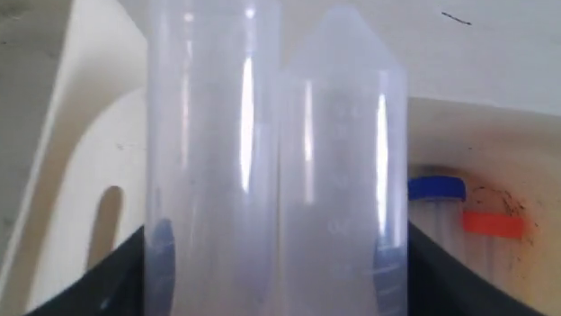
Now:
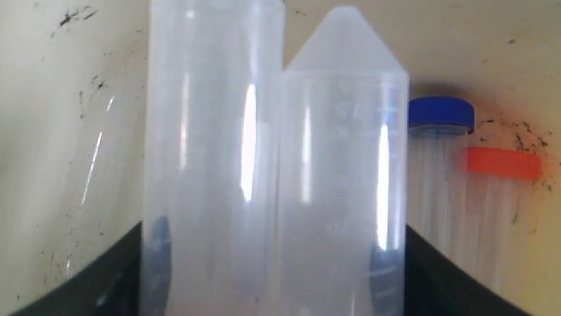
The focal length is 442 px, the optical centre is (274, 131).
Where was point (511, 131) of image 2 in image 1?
[496, 198]
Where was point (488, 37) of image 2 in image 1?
[456, 144]
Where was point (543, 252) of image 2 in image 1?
[529, 294]
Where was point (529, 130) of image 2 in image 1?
[510, 197]
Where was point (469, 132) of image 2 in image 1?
[462, 201]
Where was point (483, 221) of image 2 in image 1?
[483, 269]
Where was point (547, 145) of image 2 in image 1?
[524, 208]
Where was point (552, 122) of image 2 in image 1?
[524, 193]
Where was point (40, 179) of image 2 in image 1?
hidden
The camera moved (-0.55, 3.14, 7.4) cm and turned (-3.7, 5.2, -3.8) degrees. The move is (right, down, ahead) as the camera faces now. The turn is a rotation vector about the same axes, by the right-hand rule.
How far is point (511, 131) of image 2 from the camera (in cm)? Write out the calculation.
In image 1: (496, 198)
Lens distortion: small
Without the rotation = (496, 198) rotated by (3.7, -5.2, 3.8) degrees = (443, 180)
Shift in x = 443 - 511 = -68 px
Pixels from centre = 443 - 274 = 169 px
Depth = (focal length * move right - pixels from centre * move ahead) / shift = (442 * (-0.55) - 169 * 7.4) / (-68) = (-243.1 - 1250.6) / (-68) = -1493.7 / (-68) = 22.0 cm
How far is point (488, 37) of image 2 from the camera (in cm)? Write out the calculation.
In image 1: (456, 144)
Lens distortion: small
Without the rotation = (456, 144) rotated by (3.7, -5.2, 3.8) degrees = (410, 126)
Shift in y = 126 - 37 = 89 px
Pixels from centre = 126 - 131 = -5 px
Depth = (focal length * move down - pixels from centre * move ahead) / shift = (442 * 3.14 - (-5) * 7.4) / 89 = (1387.88 - (-37)) / 89 = 1424.88 / 89 = 16.0 cm
